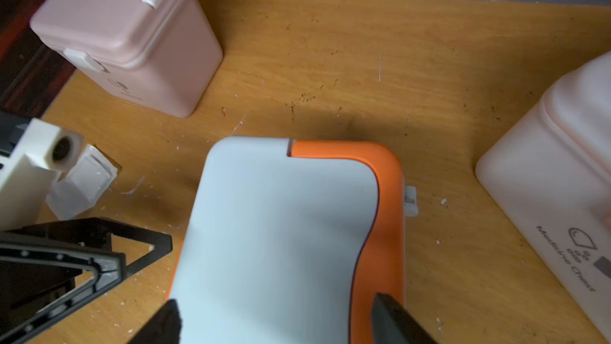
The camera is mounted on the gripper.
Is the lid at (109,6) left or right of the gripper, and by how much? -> About 22.5 cm to the left, I think.
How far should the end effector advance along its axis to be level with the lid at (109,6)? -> Around 33.0 cm to go.
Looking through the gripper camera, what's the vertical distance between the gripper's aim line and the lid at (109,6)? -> Target offset 11.7 cm up.
